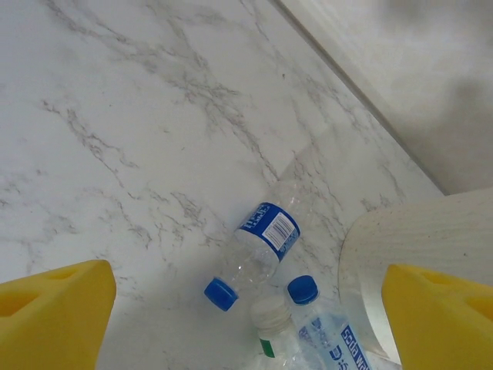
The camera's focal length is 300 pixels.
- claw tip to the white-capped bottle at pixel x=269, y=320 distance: 0.235 m
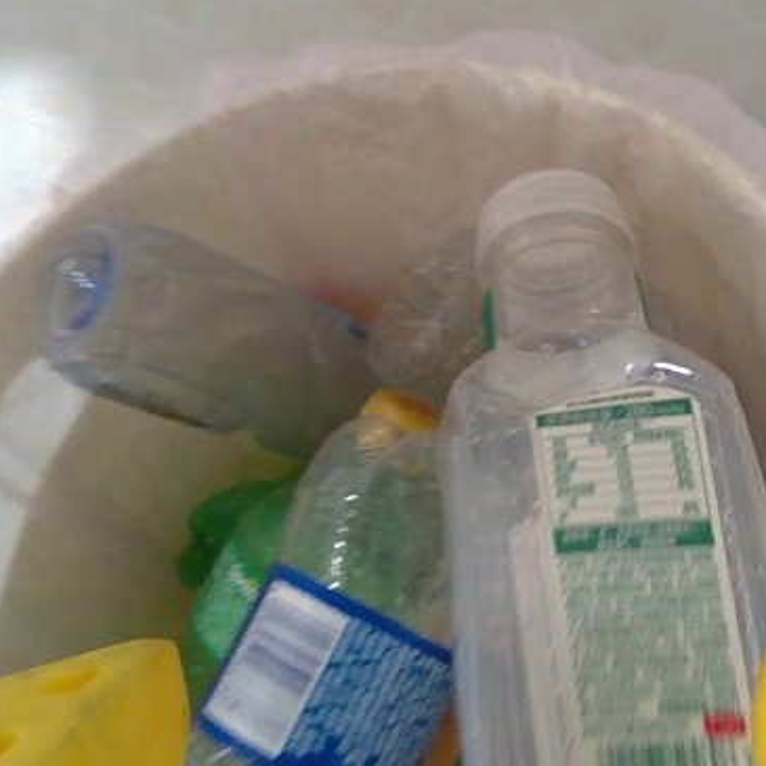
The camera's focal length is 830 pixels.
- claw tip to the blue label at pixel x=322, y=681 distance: 0.106 m
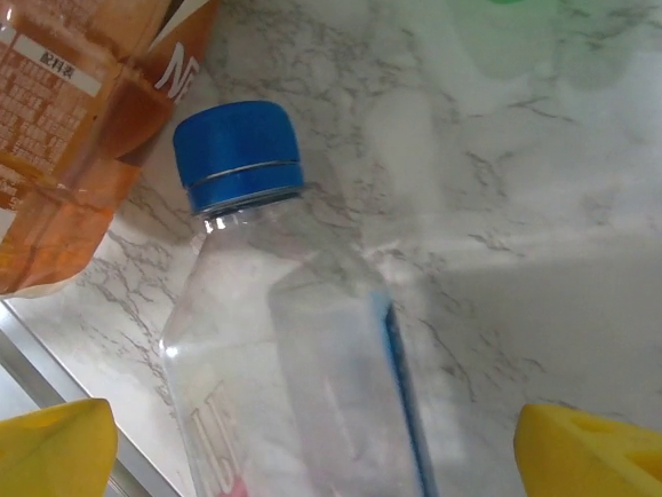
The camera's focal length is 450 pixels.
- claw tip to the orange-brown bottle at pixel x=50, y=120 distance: 0.084 m
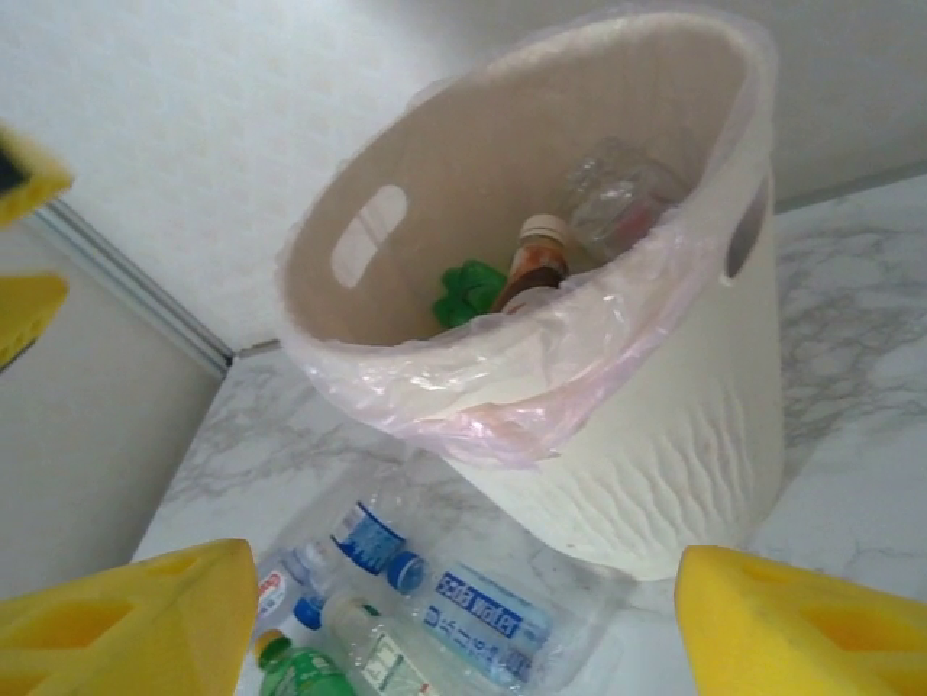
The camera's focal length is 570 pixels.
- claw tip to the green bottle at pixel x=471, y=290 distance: 0.337 m
